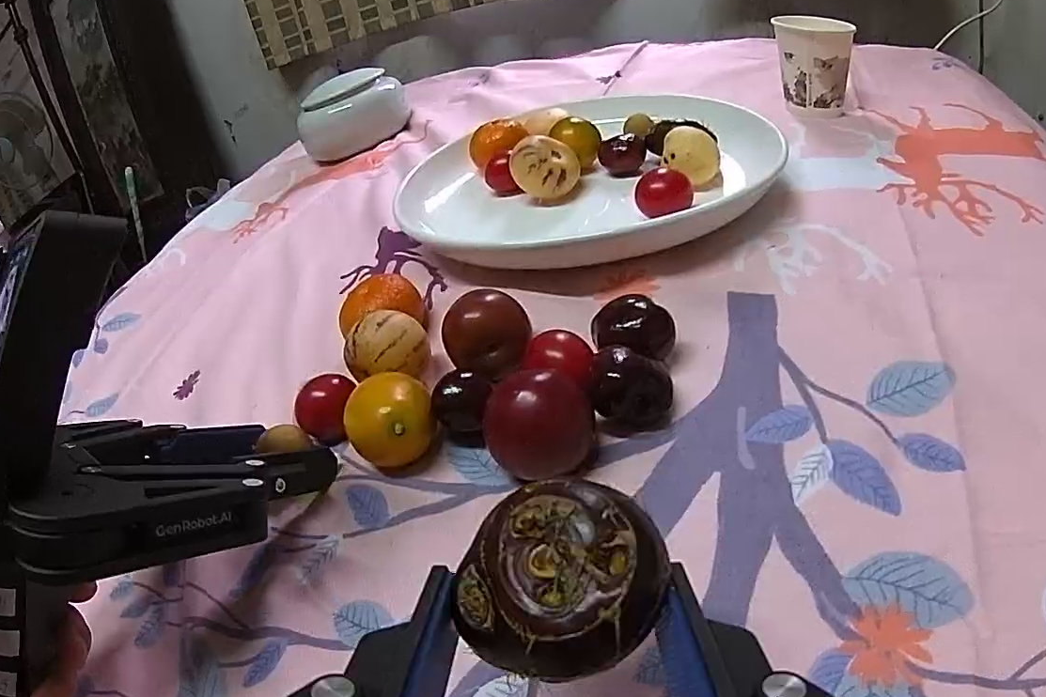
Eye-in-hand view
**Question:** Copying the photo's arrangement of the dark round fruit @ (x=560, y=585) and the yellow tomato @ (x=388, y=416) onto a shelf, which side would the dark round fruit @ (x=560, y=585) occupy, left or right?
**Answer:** right

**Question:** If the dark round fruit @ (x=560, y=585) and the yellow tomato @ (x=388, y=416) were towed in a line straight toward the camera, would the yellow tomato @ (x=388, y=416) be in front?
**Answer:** no

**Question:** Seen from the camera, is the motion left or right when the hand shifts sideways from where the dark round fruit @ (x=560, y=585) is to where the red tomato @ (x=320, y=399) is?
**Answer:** left

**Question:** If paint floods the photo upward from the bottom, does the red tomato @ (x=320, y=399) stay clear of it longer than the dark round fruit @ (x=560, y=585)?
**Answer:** yes

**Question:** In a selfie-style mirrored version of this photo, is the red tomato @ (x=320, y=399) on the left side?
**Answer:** no

